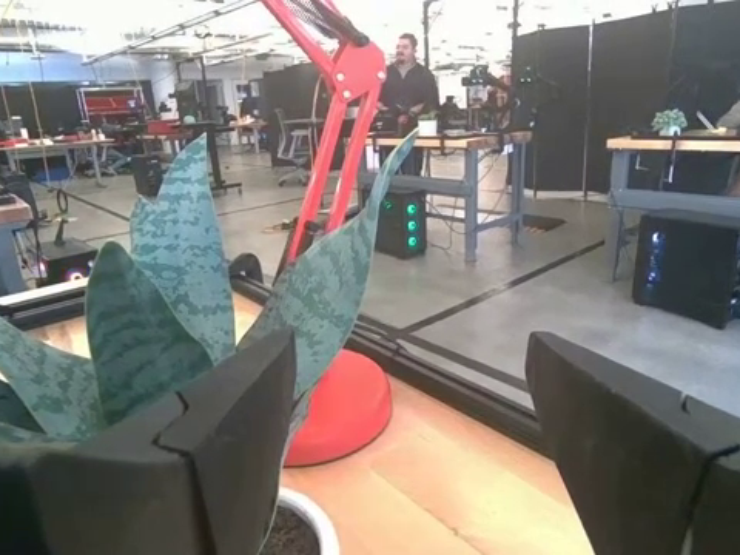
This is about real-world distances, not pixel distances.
- How far do you reckon point (571, 258) is from point (739, 364)?
- Estimated: 1.51 m.
- From the camera, how far is point (168, 232)?
- 0.20 m from the camera.
- In this picture, how far from the camera is point (571, 258)?
- It's 3.46 m away.
- How far back from the lens is point (119, 156)?
- About 4.61 m from the camera.
- Depth ordering question: point (739, 364) in front of point (77, 26) relative to the camera?
- Yes
- the depth at point (618, 417)?
- 0.07 m.
- Need depth of point (216, 97) from the camera.
- 4.68 m or so.
